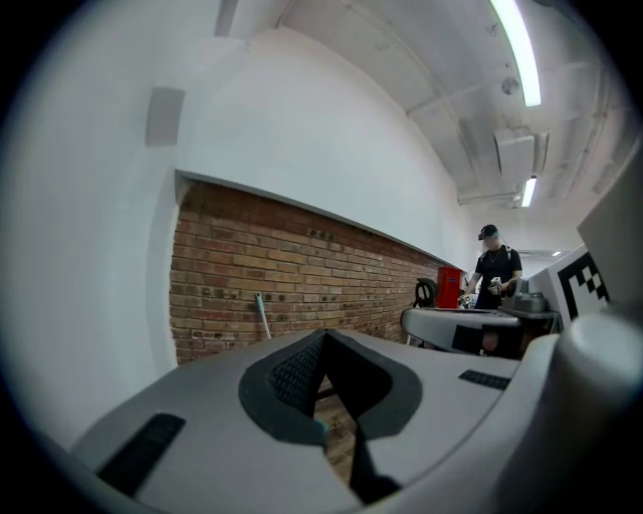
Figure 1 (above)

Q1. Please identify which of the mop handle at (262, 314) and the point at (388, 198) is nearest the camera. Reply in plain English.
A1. The mop handle at (262, 314) is nearer.

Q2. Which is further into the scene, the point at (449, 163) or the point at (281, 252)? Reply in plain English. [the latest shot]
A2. That's the point at (449, 163).

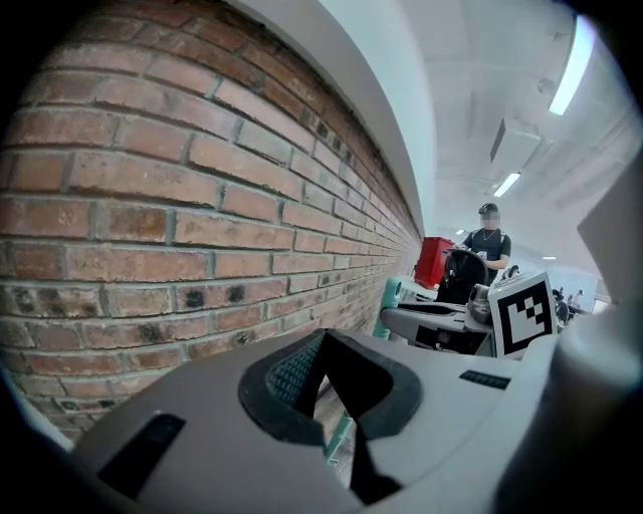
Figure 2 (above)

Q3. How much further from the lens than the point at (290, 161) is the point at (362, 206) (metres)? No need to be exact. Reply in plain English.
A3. Something like 0.28 m.

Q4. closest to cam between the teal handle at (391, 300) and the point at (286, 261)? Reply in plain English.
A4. The teal handle at (391, 300) is closer to the camera.

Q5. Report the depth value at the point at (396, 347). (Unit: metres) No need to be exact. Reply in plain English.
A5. Around 0.08 m.

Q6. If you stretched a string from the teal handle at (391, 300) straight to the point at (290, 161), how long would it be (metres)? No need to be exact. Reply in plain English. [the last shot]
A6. Close to 0.32 m.

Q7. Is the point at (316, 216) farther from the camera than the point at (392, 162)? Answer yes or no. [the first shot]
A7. No.

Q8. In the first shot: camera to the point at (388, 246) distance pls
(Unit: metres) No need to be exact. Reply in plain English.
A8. About 1.31 m.

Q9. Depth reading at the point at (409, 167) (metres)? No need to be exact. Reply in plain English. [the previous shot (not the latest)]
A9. 1.25 m, roughly.

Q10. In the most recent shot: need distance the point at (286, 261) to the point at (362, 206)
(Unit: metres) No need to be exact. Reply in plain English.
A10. Estimated: 0.39 m.

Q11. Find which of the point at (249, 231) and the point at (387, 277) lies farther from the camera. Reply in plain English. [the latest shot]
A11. It's the point at (387, 277).

